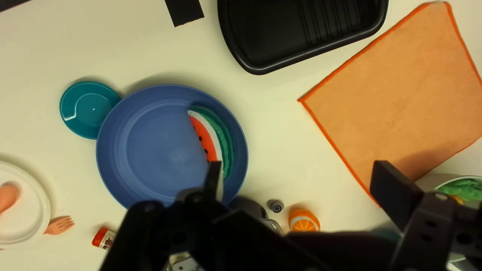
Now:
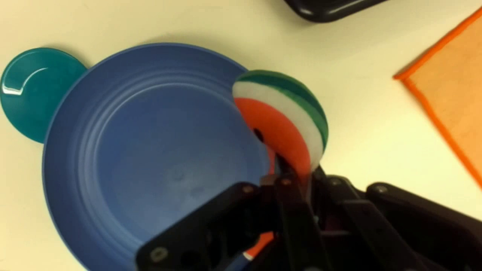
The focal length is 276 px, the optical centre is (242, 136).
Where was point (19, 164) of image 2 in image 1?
[71, 150]
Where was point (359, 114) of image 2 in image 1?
[279, 119]
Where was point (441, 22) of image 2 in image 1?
[322, 72]
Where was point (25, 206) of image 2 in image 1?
[77, 175]
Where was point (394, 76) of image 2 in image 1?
[297, 100]
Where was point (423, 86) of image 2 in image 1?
[312, 105]
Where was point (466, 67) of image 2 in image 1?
[333, 95]
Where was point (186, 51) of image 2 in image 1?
[182, 88]
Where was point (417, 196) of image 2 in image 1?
on the gripper
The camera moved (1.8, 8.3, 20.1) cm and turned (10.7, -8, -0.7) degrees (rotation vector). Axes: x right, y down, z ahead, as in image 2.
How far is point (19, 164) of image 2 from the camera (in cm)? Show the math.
Same point in image 1: (71, 150)
Lens distortion: small
Without the rotation = (71, 150) rotated by (-10.7, 8, 0.7) degrees = (116, 198)
Disparity in x = 116 - 19 = 97 px
Pixels from centre = 116 - 242 = -126 px
Depth = (focal length · move right - pixels from centre · move ahead) / disparity = (276 · 1.8 - (-126) · 20.1) / 97 = (496.8 - (-2532.6)) / 97 = 3029.4 / 97 = 31.2 cm
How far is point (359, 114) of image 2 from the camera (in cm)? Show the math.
Same point in image 1: (279, 119)
Lens distortion: small
Without the rotation = (279, 119) rotated by (-10.7, 8, 0.7) degrees = (320, 172)
Disparity in y = 172 - 114 = 58 px
Pixels from centre = 172 - 136 = 36 px
Depth = (focal length · move down - pixels from centre · move ahead) / disparity = (276 · 8.3 - 36 · 20.1) / 58 = (2290.8 - 723.6) / 58 = 1567.2 / 58 = 27.0 cm
